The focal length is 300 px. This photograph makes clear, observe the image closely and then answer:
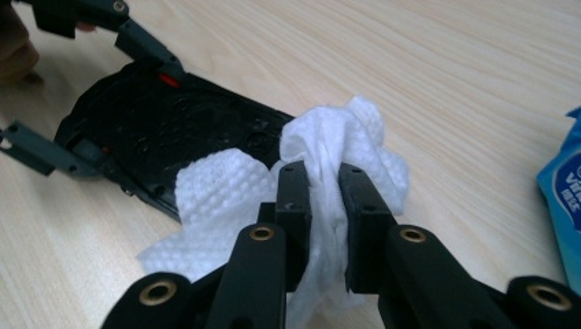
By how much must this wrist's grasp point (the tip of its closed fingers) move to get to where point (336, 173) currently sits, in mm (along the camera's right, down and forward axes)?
(6, -4, -19)

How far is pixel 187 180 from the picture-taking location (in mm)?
106

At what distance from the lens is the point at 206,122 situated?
0.14 m

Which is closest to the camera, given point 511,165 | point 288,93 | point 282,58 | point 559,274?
point 559,274

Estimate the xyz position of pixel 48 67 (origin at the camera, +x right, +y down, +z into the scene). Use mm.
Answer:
(-179, -72, 219)

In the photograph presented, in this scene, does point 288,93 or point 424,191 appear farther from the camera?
point 288,93

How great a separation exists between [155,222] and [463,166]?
16.5 cm

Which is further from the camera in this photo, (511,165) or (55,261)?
(511,165)

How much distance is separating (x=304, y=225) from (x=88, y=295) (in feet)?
0.38

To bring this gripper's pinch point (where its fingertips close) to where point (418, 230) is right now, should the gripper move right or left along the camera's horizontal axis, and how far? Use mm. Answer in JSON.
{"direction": "right", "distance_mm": 21}

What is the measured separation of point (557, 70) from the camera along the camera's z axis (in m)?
0.20

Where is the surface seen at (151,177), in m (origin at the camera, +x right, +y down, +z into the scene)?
(-0.059, 0.006, 0.127)

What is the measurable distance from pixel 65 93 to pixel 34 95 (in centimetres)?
2.0

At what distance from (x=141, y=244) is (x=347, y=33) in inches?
8.04

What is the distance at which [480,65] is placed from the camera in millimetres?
208

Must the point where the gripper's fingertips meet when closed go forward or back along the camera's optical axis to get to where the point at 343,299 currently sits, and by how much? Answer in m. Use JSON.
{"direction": "back", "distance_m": 0.023}

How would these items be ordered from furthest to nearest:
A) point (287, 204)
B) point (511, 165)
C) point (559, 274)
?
point (511, 165)
point (559, 274)
point (287, 204)

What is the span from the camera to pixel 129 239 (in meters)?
0.14

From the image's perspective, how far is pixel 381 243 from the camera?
0.07 metres

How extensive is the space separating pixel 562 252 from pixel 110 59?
0.29 m

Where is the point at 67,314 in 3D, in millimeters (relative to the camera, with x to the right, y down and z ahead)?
(-95, 64, 126)

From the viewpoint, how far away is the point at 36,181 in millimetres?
164

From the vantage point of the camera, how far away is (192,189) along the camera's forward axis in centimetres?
10.3

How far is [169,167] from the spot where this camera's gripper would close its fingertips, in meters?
0.06

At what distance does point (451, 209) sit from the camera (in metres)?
0.15

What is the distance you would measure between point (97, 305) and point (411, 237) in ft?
0.44

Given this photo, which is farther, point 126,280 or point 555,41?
point 555,41
